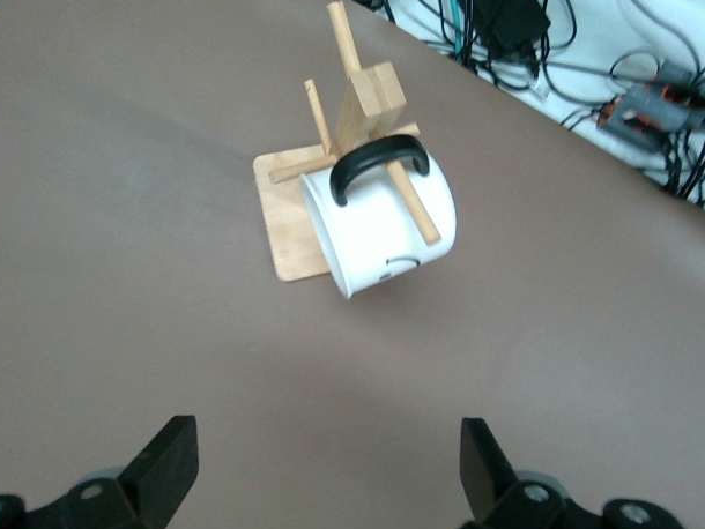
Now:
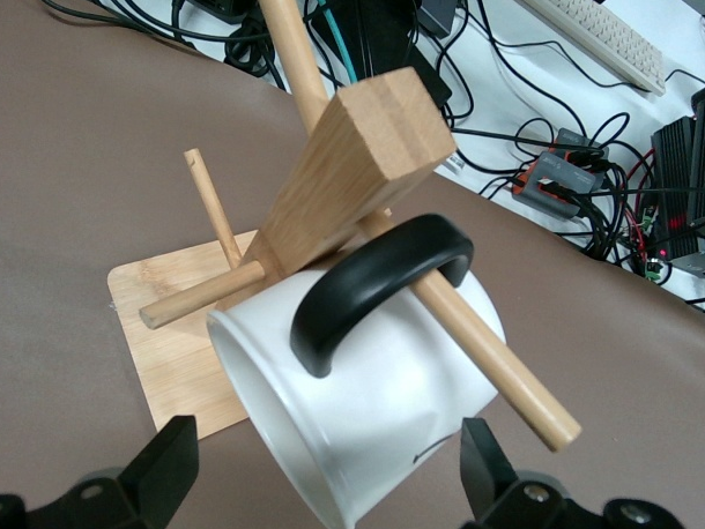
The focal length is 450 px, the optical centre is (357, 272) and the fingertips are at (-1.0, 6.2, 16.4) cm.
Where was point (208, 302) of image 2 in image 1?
[303, 172]
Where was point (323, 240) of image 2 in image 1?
[354, 142]
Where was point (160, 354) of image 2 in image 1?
[282, 218]
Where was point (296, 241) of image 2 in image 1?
[345, 143]
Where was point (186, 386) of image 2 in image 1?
[296, 242]
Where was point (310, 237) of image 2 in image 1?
[349, 140]
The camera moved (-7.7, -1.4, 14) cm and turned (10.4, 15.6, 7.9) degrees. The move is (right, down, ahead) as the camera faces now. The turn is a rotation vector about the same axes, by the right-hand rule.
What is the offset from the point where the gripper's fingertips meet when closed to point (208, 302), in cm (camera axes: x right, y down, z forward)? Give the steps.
Same point in image 1: (303, 172)
Lens distortion: small
Without the rotation = (303, 172) rotated by (-10.4, -15.6, -7.9) degrees = (165, 269)
Shift in x = 165 - 208 = -43 px
Pixels from centre = 165 - 357 = -192 px
Depth = (focal length * move right - pixels from centre * move ahead) / shift = (450 * (-7.7) - (-192) * 14) / (-43) = (-3465 - (-2688)) / (-43) = -777 / (-43) = 18.1 cm
Right of the camera = (x - centre x) * depth / focal length = (208 - 357) * 18.1 / 450 = -6.0 cm
Down from the camera = (y - centre y) * depth / focal length = (302 - 272) * 18.1 / 450 = 1.2 cm
Offset = (right, down, depth) - fingertips = (-6.0, 1.2, 18.1) - (-1.0, 6.2, 16.4) = (-5.0, -5.0, 1.7) cm
Is that point where the fingertips would close? no
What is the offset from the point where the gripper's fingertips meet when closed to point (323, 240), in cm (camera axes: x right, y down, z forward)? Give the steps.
Same point in image 1: (354, 142)
Lens distortion: small
Without the rotation = (354, 142) rotated by (-10.4, -15.6, -7.9) degrees = (218, 234)
Shift in x = 218 - 323 = -105 px
Pixels from centre = 218 - 357 = -139 px
Depth = (focal length * move right - pixels from centre * move ahead) / shift = (450 * (-7.7) - (-139) * 14) / (-105) = (-3465 - (-1946)) / (-105) = -1519 / (-105) = 14.5 cm
Right of the camera = (x - centre x) * depth / focal length = (323 - 357) * 14.5 / 450 = -1.1 cm
Down from the camera = (y - centre y) * depth / focal length = (240 - 272) * 14.5 / 450 = -1.0 cm
Offset = (right, down, depth) - fingertips = (-1.1, -1.0, 14.5) - (-1.0, 6.2, 16.4) = (-0.1, -7.2, -1.9) cm
Is that point where the fingertips would close? no
